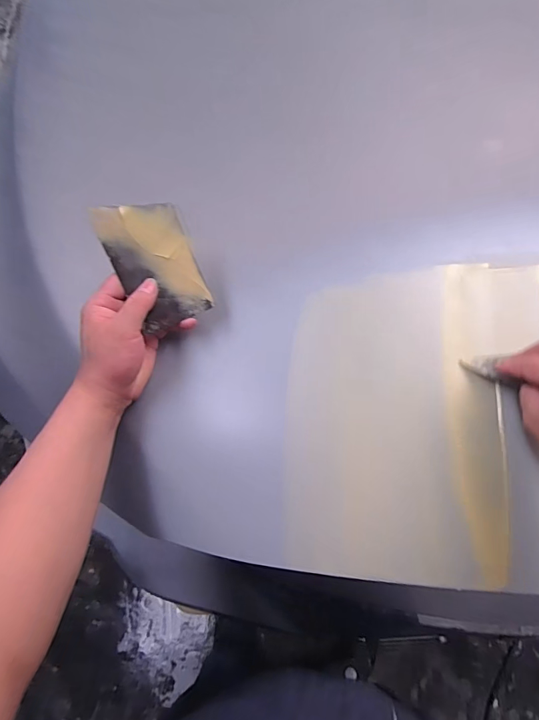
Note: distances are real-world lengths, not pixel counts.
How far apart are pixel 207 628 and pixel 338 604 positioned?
38.4 cm

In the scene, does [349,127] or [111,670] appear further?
[111,670]

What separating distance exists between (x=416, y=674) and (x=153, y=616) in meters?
0.737

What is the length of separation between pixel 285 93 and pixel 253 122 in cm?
9.6

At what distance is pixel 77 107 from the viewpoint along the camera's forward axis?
64.5cm

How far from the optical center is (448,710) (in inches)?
40.83

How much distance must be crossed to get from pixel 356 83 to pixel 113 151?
1.864ft

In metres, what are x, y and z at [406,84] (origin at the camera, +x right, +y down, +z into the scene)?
(0.306, -0.614, 0.909)

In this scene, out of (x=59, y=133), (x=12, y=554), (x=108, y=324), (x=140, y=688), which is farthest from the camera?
(x=140, y=688)

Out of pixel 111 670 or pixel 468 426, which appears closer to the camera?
pixel 468 426

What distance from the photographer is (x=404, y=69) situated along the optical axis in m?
0.895

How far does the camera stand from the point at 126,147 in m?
0.718

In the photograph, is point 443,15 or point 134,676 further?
point 134,676

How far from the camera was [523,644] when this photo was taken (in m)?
1.097

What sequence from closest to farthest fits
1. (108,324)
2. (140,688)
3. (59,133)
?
(108,324) → (59,133) → (140,688)

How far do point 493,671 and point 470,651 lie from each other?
0.071 m

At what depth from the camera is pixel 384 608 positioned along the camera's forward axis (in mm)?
1071

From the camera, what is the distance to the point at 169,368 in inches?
16.42

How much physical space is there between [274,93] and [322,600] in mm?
1244

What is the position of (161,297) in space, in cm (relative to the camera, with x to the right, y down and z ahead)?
(-10.3, -5.9, 38.6)

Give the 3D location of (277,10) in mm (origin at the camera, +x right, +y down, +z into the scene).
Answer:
(16, -726, 847)

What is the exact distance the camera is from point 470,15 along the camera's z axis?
2.697 feet

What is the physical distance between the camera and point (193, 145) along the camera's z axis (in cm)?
82.3
